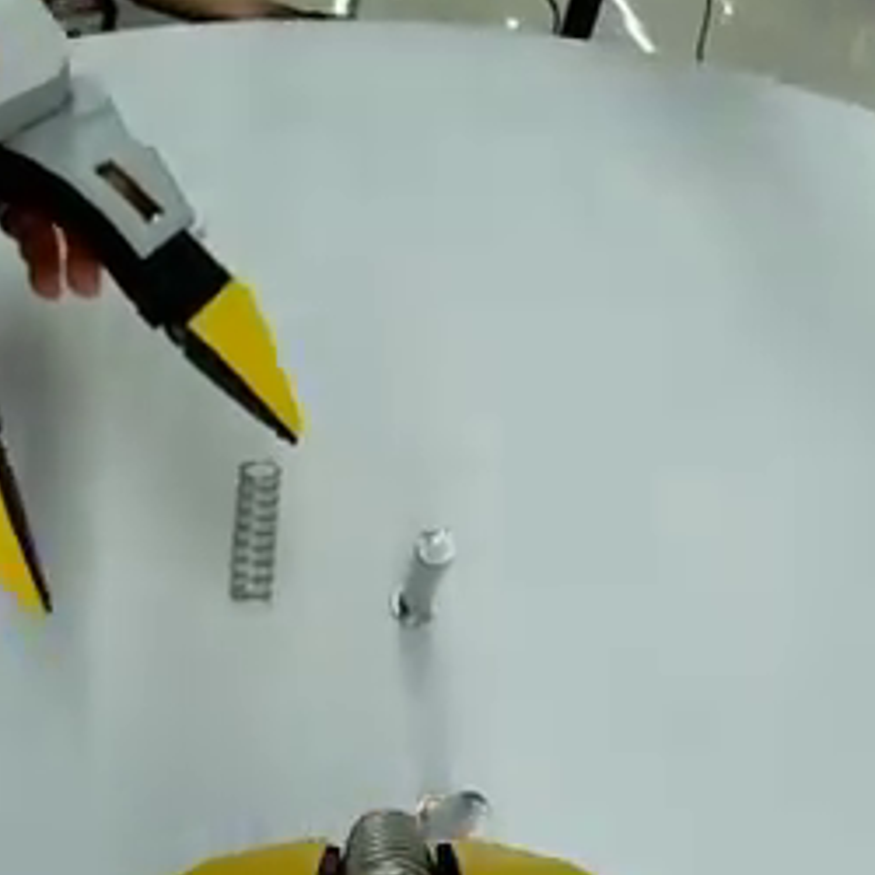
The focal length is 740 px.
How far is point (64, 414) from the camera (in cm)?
29.2
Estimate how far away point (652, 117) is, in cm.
40.5
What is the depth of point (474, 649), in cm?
26.0
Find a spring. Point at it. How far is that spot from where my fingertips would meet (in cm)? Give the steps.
Where the fingertips would meet: pixel (381, 868), depth ≈ 12.5 cm
Spring: pixel (257, 481), depth ≈ 27.7 cm
Ahead = object depth - fingertip depth = 27.7 - 12.5 = 15.2 cm
Right of the fingertips ≈ -4.2 cm
Down from the fingertips ≈ -8.0 cm
Total distance = sqrt(ahead^2 + right^2 + down^2) = sqrt(15.2^2 + (-4.2)^2 + (-8.0)^2) = 17.7 cm
